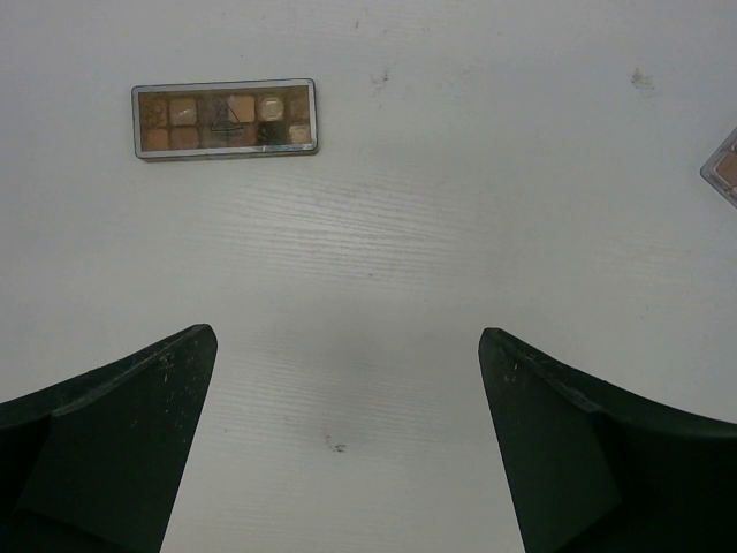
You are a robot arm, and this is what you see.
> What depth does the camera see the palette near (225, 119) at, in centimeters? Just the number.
31.3
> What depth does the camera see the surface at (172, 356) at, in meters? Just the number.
0.117
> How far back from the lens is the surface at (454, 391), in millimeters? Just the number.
332
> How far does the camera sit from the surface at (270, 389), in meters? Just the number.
0.328
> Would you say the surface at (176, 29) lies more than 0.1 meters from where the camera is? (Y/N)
Y
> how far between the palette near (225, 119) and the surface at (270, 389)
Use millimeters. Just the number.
195
